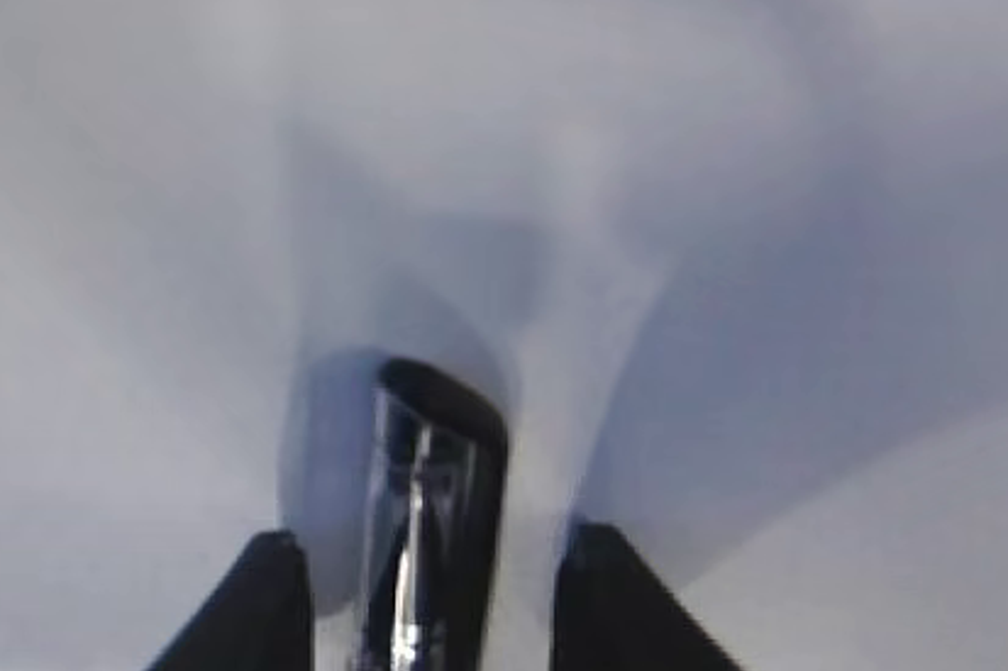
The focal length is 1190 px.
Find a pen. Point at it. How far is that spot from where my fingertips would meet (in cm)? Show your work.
Where the fingertips would meet: pixel (421, 563), depth ≈ 12.1 cm
Pen: pixel (411, 630), depth ≈ 11.6 cm
Ahead = object depth − fingertip depth = 11.6 − 12.1 = -0.5 cm
Right of the fingertips ≈ -0.1 cm
Down from the fingertips ≈ 0.5 cm
Distance = √(ahead² + right² + down²) = √((-0.5)² + (-0.1)² + 0.5²) = 0.7 cm
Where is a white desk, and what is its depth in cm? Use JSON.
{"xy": [15, 140], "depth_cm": 10.9}
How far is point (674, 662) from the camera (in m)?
0.09
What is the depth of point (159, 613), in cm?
13.0
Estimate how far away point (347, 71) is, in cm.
10.3
